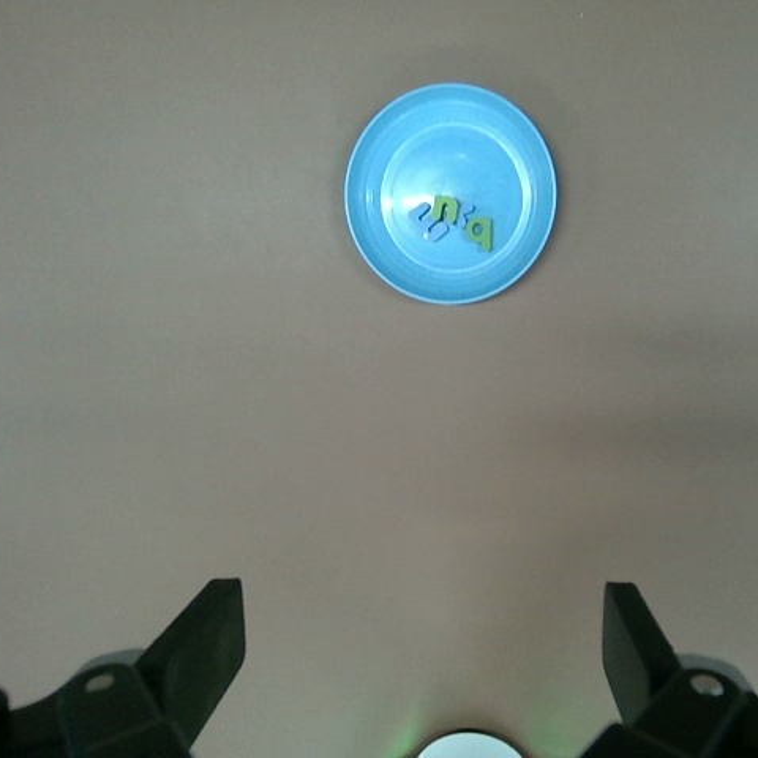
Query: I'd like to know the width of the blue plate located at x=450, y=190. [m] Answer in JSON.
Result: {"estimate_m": 0.20}
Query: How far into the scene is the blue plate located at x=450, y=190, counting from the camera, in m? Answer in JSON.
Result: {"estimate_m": 0.59}
